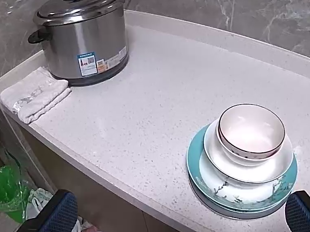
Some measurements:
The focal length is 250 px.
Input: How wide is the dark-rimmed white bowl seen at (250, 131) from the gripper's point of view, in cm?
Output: 12.0 cm
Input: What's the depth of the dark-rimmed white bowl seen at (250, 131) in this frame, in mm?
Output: 448 mm
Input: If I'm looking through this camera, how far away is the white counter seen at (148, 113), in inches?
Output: 23.8 in
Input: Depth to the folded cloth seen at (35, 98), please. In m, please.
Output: 0.599 m
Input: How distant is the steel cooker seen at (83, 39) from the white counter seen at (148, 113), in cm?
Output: 25.5 cm
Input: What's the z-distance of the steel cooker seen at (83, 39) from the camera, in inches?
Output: 23.0 in
